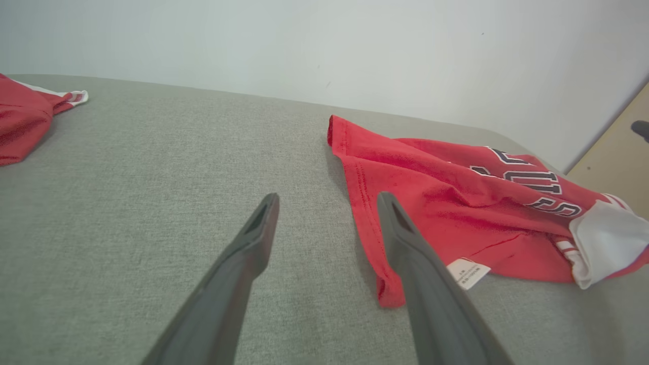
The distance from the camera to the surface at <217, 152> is 0.243 m.
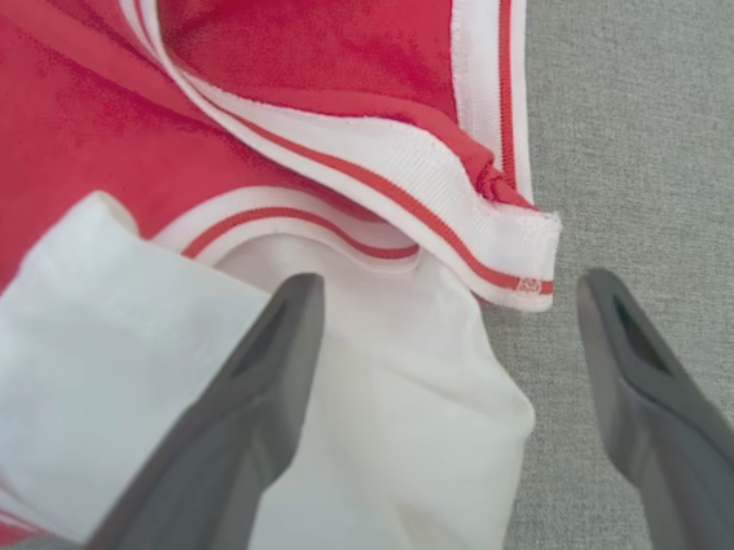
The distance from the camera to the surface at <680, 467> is 0.070 m.
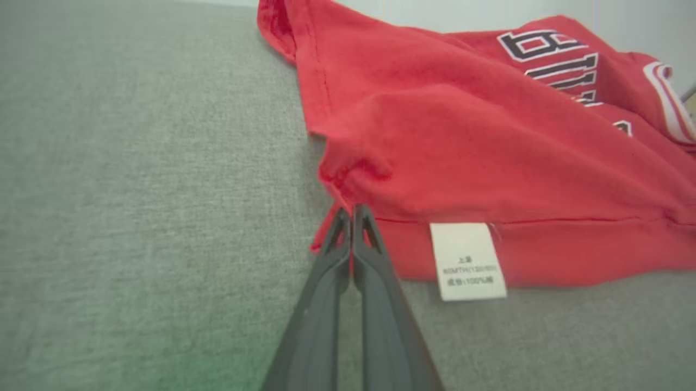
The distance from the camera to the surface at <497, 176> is 0.135 m.
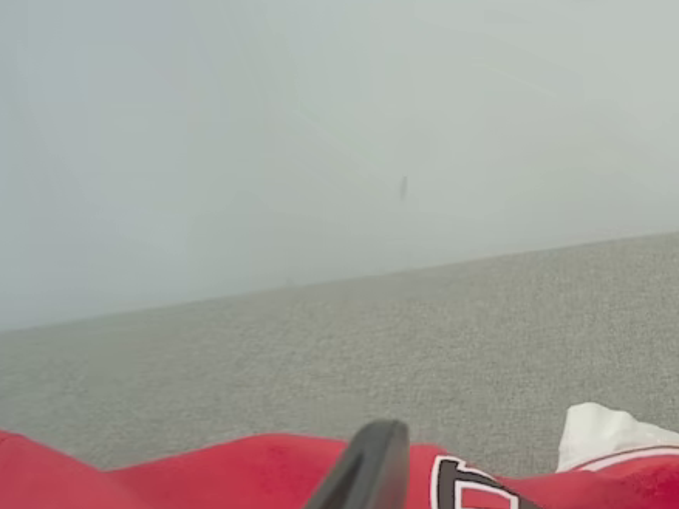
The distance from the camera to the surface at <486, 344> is 0.359 m.
